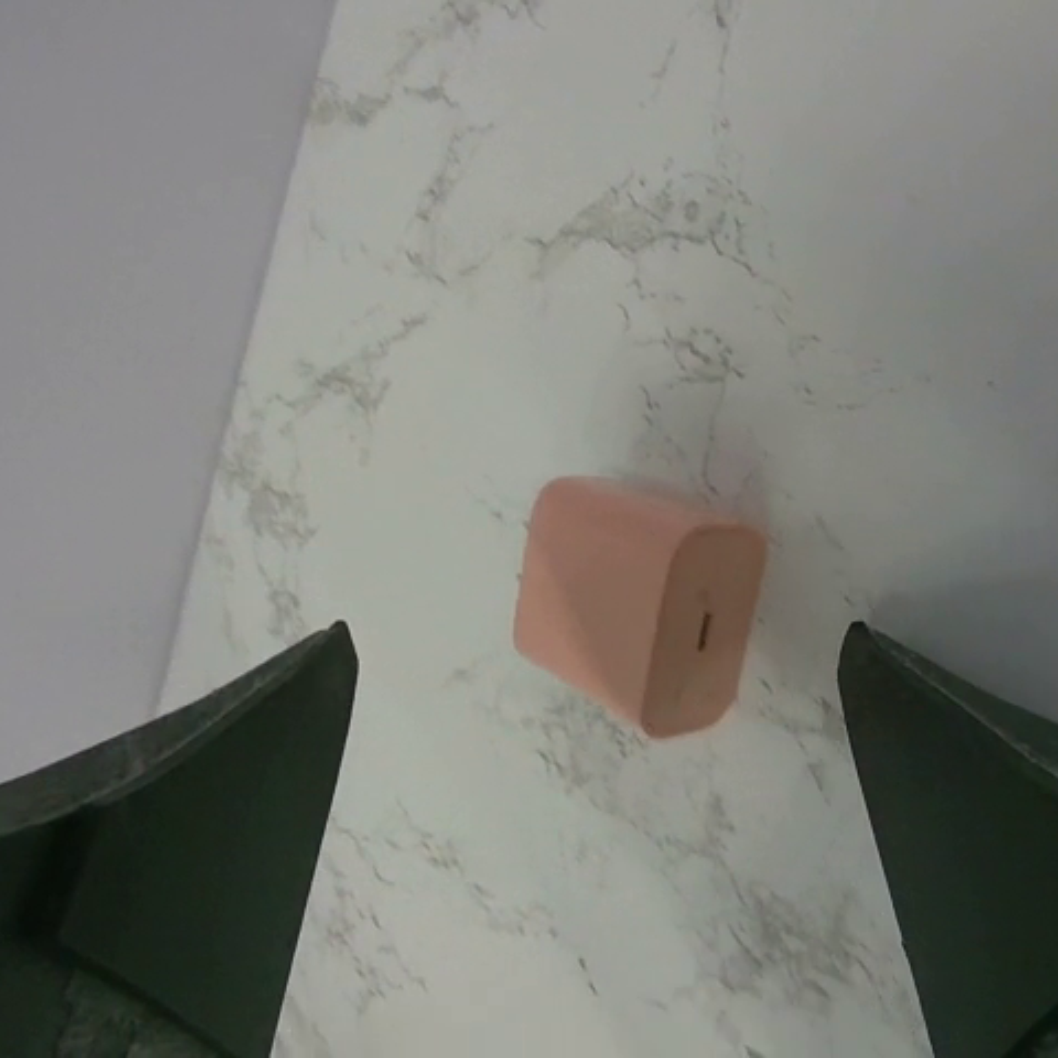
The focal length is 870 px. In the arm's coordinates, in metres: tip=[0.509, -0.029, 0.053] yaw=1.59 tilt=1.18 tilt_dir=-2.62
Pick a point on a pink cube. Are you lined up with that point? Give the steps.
Pink cube: at (638, 600)
Spot straight below the gripper: (661, 647)
Offset right in the image ≈ -0.003 m
Offset up in the image ≈ 0.008 m
Image right, in the arm's axes = (cos(yaw), sin(yaw)) = (cos(1.59), sin(1.59)) = (-0.019, 1.000)
Image up, in the arm's axes = (-sin(yaw), cos(yaw)) = (-1.000, -0.019)
Move = offset right × image right + offset up × image up = -0.003 × (-0.019, 1.000) + 0.008 × (-1.000, -0.019) = (-0.008, -0.003) m
Goal = tip + move = (0.509, -0.029) + (-0.008, -0.003) = (0.501, -0.032) m
Distance to move = √((-0.008)² + (-0.003)²) = 0.009 m
Lined up (within 0.02 m)? 0.009 < 0.02, so yes
